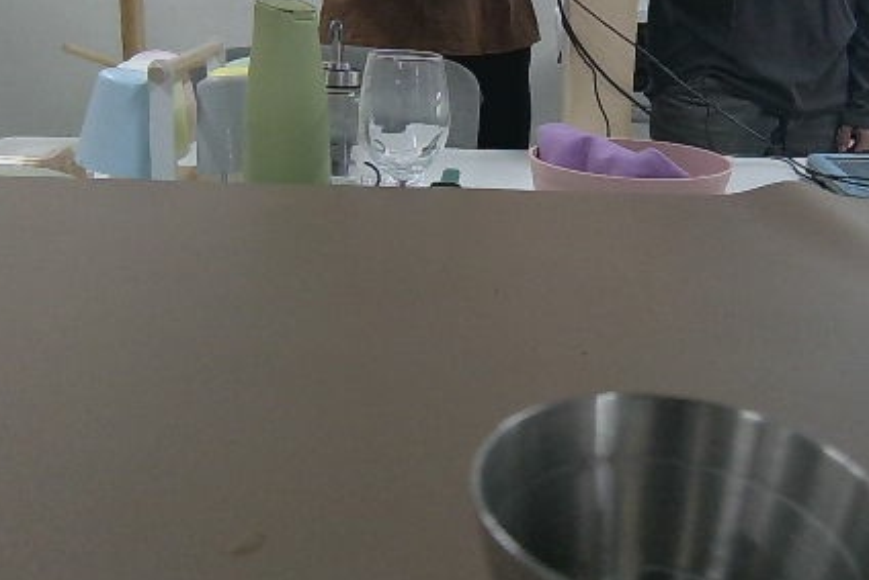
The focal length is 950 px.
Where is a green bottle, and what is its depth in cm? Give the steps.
Pixel: (285, 144)
Edge pixels: (249, 90), (322, 90)
Size in the image = 322 − 249 = 73 px
Actual size ≈ 5.6 cm
Depth = focal length × actual size / size in the image = 950 × 5.6 / 73 = 72.9 cm
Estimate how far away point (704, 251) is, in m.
0.603
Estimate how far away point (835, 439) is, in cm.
36.8
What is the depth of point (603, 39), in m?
1.307
